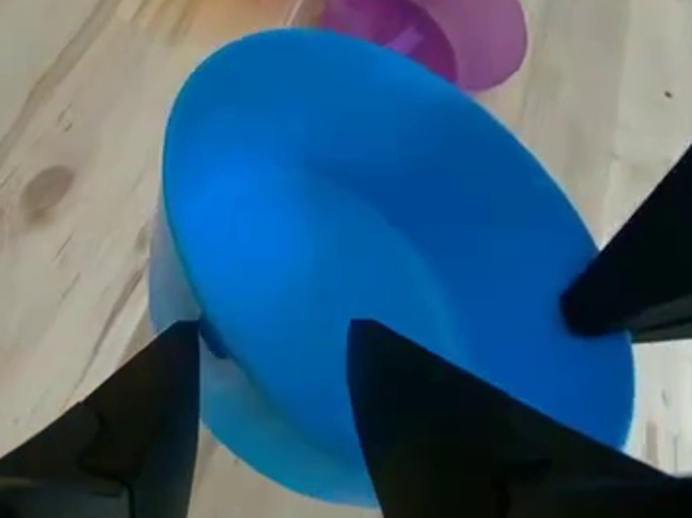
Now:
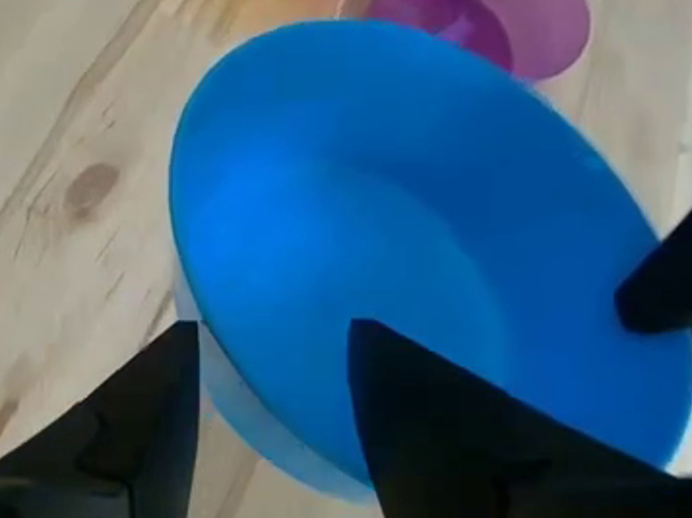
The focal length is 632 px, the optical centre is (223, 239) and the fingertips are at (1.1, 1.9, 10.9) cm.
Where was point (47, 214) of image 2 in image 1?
[2, 216]
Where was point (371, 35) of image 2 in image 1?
[335, 47]
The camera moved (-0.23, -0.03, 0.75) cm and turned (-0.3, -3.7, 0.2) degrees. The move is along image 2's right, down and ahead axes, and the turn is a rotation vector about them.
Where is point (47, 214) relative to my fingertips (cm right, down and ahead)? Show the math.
Match in image 1: (2, 216)
Lens distortion: small
With the camera's turn undone = (2, 216) rotated by (0.3, 3.7, -0.2) degrees = (47, 214)
Parallax in x = 47 − 47 = 0 px, too small to triangulate
Depth ≈ 28.4 cm
Right of the camera = (x − centre x) × depth / focal length = (47 − 223) × 28.4 / 632 = -7.9 cm
Down from the camera = (y − centre y) × depth / focal length = (214 − 239) × 28.4 / 632 = -1.1 cm
From the fingertips = (right, down, depth) − fingertips = (-7.9, -1.1, 28.4) − (1.1, 1.9, 10.9) = (-9.0, -3.0, 17.5) cm
Would closing now pinch that exact spot? no
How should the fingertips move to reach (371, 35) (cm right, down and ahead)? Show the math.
Match in image 1: (335, 47)
Lens distortion: small
With the camera's turn undone = (335, 47) rotated by (0.3, 3.7, -0.2) degrees = (377, 40)
Parallax in x = 377 − 371 = 6 px, too small to triangulate
Depth ≈ 15.6 cm
Right of the camera = (x − centre x) × depth / focal length = (371 − 223) × 15.6 / 632 = 3.7 cm
Down from the camera = (y − centre y) × depth / focal length = (35 − 239) × 15.6 / 632 = -5.0 cm
From the fingertips = (right, down, depth) − fingertips = (3.7, -5.0, 15.6) − (1.1, 1.9, 10.9) = (2.6, -6.9, 4.7) cm
Would closing now pinch that exact spot? no
